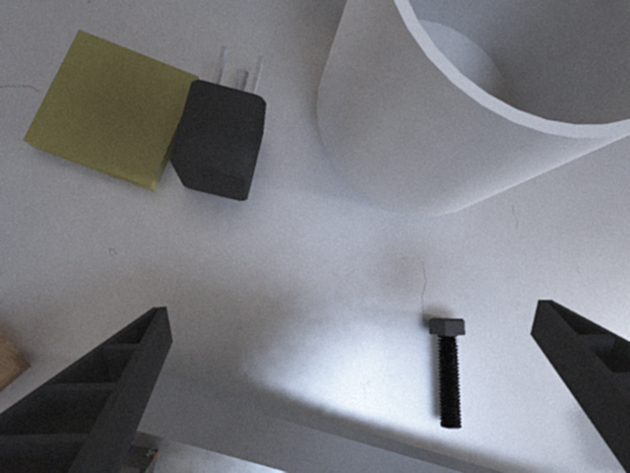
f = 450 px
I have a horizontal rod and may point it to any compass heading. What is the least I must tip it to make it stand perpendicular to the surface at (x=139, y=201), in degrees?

90°.

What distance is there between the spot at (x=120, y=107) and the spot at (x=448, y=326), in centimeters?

14 centimetres.

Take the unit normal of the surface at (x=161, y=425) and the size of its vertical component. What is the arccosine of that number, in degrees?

0°.

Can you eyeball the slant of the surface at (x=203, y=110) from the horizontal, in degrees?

0°.

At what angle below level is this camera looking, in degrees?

78°.

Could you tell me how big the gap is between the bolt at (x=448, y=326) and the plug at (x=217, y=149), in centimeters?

8 centimetres.

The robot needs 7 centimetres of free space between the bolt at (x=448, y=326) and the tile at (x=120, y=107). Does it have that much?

Yep.

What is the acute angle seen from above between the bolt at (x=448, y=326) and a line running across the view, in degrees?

90°.

